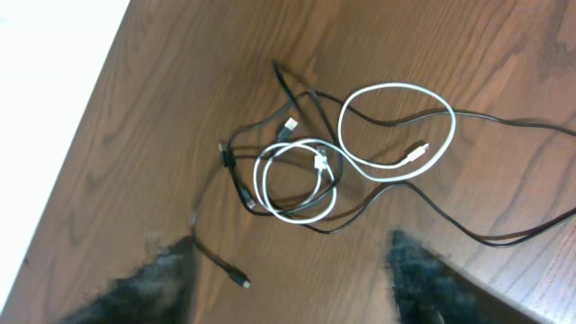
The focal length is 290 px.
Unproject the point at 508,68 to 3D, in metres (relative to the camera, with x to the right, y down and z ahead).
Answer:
(0.216, -0.089, 0.279)

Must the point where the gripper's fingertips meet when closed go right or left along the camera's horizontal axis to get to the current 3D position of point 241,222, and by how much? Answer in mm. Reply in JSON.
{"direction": "left", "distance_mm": 55}

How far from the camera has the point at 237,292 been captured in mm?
360

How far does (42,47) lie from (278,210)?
0.384m

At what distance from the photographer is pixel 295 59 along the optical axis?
357 mm

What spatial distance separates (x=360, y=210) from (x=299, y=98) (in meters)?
0.148

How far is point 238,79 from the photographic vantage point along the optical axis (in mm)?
383

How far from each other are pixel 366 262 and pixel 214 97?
278 mm

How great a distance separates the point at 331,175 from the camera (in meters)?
0.328

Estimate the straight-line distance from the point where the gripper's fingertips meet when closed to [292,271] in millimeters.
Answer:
261

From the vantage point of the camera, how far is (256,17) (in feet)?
1.251

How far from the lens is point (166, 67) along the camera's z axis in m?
0.426

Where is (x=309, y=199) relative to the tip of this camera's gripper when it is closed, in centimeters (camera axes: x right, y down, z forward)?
(2.8, 1.0, 24.3)

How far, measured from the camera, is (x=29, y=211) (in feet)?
1.508

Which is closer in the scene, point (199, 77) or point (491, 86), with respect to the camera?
point (491, 86)

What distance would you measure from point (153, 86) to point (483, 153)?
429 mm

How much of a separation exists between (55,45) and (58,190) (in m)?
0.230

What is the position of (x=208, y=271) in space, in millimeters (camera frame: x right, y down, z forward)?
(-100, 143, 376)

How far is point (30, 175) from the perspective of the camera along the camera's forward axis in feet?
1.442

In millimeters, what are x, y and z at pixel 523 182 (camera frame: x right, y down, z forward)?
(222, 20, 269)

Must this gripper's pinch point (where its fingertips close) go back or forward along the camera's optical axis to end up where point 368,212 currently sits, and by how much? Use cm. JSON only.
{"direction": "forward", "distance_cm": 22.0}

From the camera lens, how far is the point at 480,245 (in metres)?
0.278

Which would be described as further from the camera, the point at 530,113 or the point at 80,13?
the point at 80,13

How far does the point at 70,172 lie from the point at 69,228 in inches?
3.54

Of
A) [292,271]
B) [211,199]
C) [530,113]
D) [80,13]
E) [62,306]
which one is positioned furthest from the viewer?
[62,306]

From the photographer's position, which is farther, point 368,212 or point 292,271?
point 292,271

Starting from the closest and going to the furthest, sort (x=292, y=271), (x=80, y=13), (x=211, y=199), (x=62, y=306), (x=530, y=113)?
1. (x=530, y=113)
2. (x=292, y=271)
3. (x=211, y=199)
4. (x=80, y=13)
5. (x=62, y=306)
